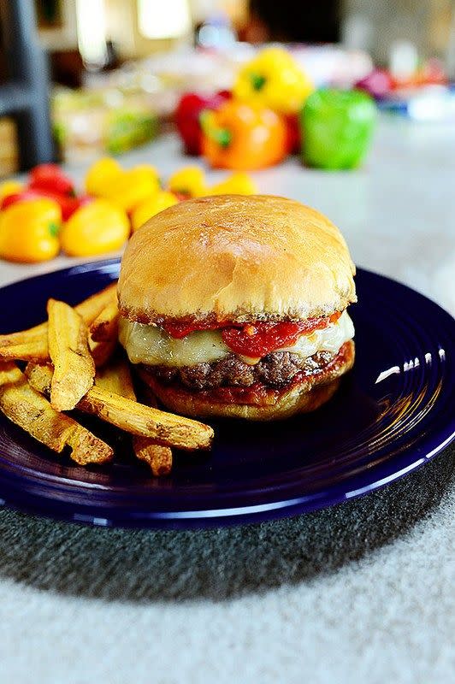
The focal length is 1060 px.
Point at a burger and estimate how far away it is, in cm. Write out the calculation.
Pixel: (238, 306)
Endpoints: (120, 279), (352, 333)
Apparent size = √((352 - 120)² + (333 - 279)²) = 238 px
Actual size ≈ 11.2 cm
Distance from the camera = focal length × actual size / apparent size = 1060 × 11.2 / 238 = 49.9 cm
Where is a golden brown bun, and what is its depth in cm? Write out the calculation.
Pixel: (236, 262)
Endpoints: (121, 267), (349, 258)
Apparent size = √((349 - 121)² + (267 - 258)²) = 228 px
Actual size ≈ 10.5 cm
Distance from the camera = focal length × actual size / apparent size = 1060 × 10.5 / 228 = 48.8 cm
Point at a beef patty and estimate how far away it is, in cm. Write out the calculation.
Pixel: (243, 372)
Endpoints: (149, 372), (332, 358)
Apparent size = √((332 - 149)² + (372 - 358)²) = 184 px
Actual size ≈ 8.6 cm
Distance from the camera = focal length × actual size / apparent size = 1060 × 8.6 / 184 = 49.5 cm
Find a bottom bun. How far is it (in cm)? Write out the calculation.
Pixel: (257, 411)
Endpoints: (164, 404), (337, 387)
Apparent size = √((337 - 164)² + (404 - 387)²) = 174 px
Actual size ≈ 8.2 cm
Distance from the camera = focal length × actual size / apparent size = 1060 × 8.2 / 174 = 50.0 cm
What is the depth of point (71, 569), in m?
0.423
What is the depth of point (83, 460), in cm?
44.5
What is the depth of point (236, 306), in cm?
47.4
